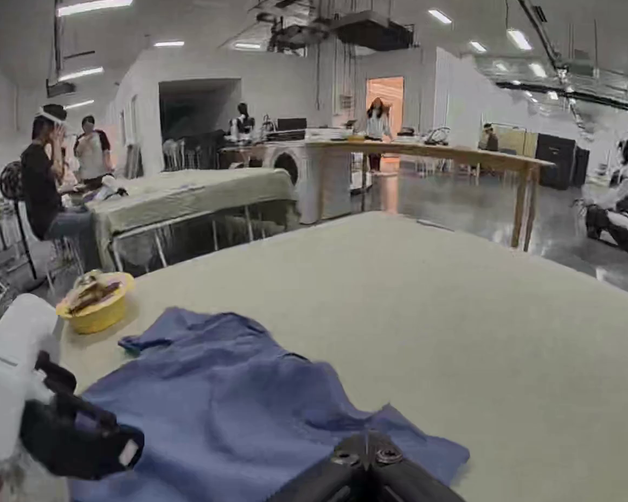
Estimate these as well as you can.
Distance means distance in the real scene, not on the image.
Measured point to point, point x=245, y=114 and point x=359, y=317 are 6.34 meters apart.
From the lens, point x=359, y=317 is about 0.52 meters away.
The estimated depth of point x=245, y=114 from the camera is 5.95 meters.
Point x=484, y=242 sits 0.91 meters from the camera.
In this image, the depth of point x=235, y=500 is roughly 0.20 meters.
